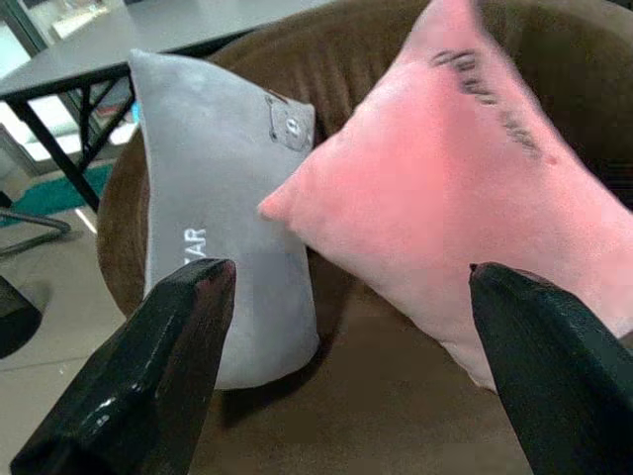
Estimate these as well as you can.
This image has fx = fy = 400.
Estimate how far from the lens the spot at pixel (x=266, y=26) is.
66.4 centimetres.
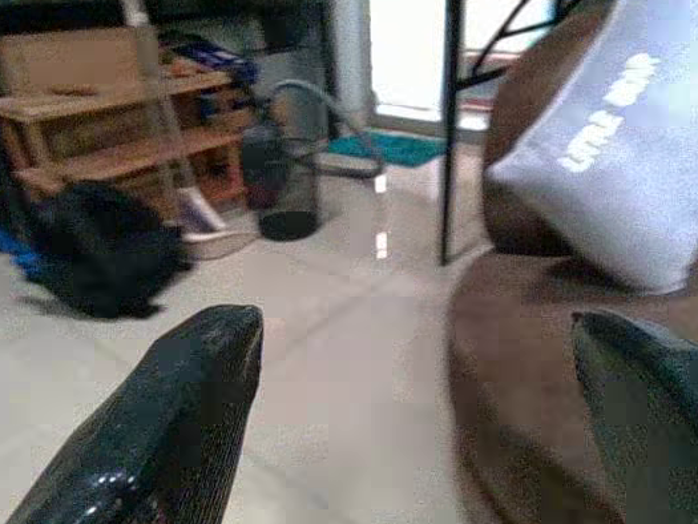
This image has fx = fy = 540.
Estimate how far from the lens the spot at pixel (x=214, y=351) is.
7.6 centimetres.
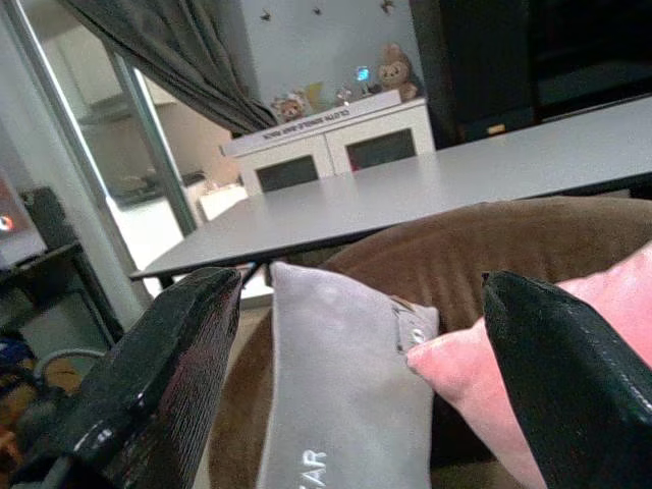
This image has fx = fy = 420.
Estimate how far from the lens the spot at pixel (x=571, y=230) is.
60.2 centimetres.
